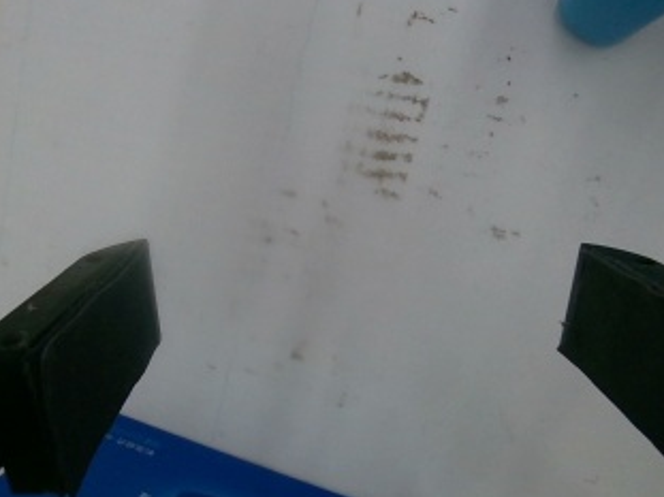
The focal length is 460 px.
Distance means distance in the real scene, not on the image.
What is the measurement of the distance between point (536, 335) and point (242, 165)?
0.205 metres

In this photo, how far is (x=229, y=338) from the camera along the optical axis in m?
0.299

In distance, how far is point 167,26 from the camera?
0.276 metres

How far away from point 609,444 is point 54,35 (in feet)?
1.403

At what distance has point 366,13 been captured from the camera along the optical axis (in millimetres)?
264

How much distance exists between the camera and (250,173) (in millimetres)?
283

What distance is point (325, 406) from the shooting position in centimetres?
29.9

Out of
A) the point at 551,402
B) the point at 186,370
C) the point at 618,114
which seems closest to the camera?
the point at 618,114

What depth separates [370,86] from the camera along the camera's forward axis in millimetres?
270

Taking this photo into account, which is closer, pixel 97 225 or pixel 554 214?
pixel 554 214

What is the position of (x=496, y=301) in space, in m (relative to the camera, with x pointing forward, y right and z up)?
(0.279, 0.098, -0.032)

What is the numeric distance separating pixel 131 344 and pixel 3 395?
2.6 centimetres

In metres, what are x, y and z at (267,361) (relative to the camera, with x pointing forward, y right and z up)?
(0.298, -0.042, -0.073)

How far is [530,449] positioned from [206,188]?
0.258 m

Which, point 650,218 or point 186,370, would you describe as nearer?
point 650,218

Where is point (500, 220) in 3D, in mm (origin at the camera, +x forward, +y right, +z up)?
(273, 98, 16)

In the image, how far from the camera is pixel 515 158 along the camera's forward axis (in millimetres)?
268

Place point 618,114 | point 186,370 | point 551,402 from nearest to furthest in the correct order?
point 618,114 → point 551,402 → point 186,370

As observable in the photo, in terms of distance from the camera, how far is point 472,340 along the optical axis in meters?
0.284

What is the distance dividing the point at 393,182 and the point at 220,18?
0.470 feet

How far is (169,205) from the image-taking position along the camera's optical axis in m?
0.291

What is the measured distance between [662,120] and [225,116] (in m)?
0.247

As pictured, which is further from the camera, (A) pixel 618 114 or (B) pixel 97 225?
(B) pixel 97 225
